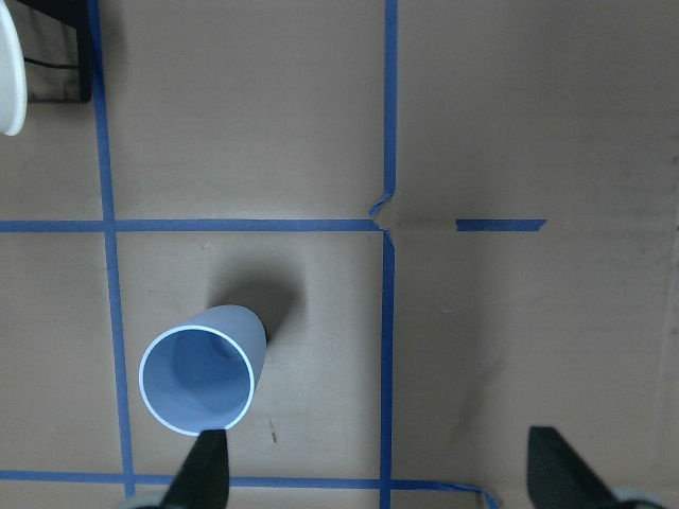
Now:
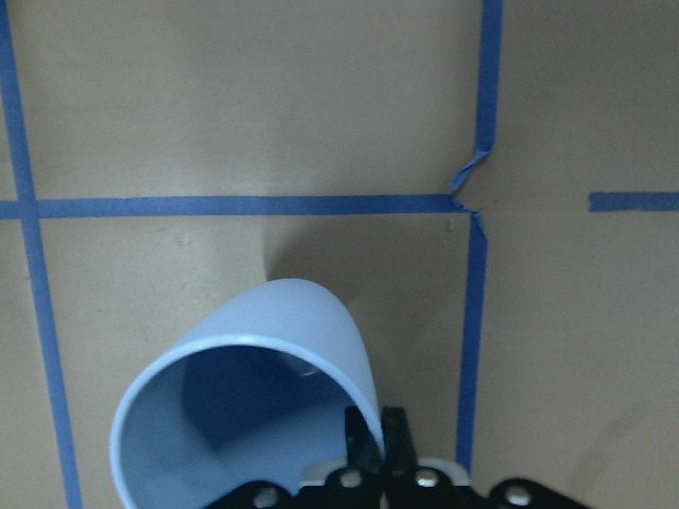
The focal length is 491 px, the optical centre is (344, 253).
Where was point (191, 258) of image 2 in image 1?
[209, 257]
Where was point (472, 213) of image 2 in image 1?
[384, 231]
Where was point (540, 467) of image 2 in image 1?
[437, 402]
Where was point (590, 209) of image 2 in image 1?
[457, 229]
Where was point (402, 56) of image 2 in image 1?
[339, 137]
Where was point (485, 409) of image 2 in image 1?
[398, 361]
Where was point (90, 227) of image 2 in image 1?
[147, 237]
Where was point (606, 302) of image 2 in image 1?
[472, 289]
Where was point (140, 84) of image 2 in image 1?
[182, 151]
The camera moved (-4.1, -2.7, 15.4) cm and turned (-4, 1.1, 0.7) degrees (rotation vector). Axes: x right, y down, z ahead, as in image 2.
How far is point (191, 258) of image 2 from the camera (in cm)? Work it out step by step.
Match in image 1: (209, 257)
Lens distortion: small
Without the rotation = (209, 257) rotated by (4, -1.1, -0.7) degrees = (198, 224)
Shift in y = 224 − 258 = -34 px
Pixels from centre = 224 − 253 = -29 px
Depth = (focal length × move down − pixels from centre × move ahead) / shift = (491 × (-2.7) − (-29) × 15.4) / (-34) = (-1325.7 − (-446.6)) / (-34) = -879.1 / (-34) = 25.9 cm
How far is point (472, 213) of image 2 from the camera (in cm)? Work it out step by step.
Match in image 1: (384, 231)
Lens distortion: small
Without the rotation = (384, 231) rotated by (4, -1.1, -0.7) degrees = (374, 196)
Shift in x = 374 − 472 = -98 px
Pixels from centre = 374 − 344 = 30 px
Depth = (focal length × move right − pixels from centre × move ahead) / shift = (491 × (-4.1) − 30 × 15.4) / (-98) = (-2013.1 − 462) / (-98) = -2475.1 / (-98) = 25.3 cm
